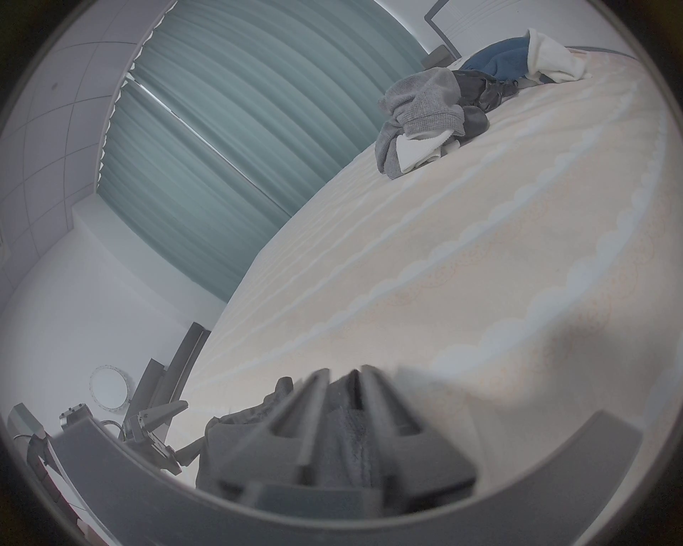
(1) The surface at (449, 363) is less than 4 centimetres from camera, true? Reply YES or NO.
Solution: NO.
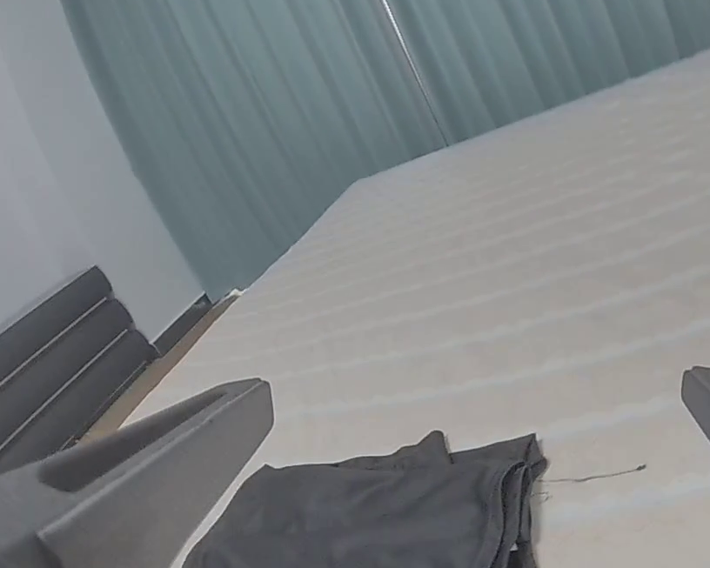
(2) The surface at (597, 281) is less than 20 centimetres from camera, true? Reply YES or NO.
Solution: NO.
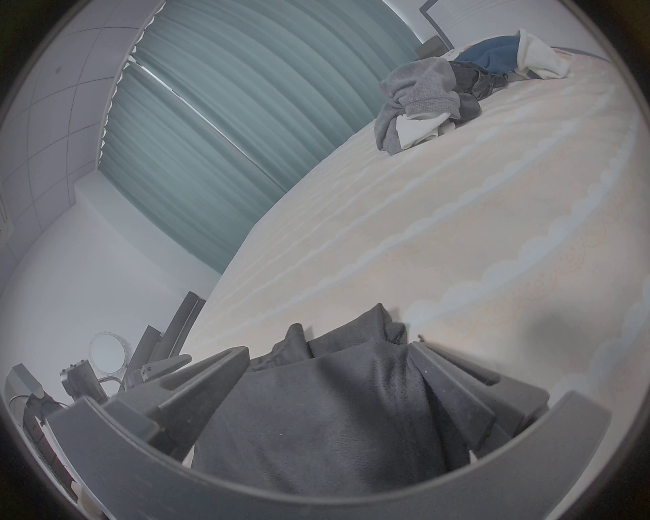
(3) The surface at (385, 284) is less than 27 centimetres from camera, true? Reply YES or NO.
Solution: YES.
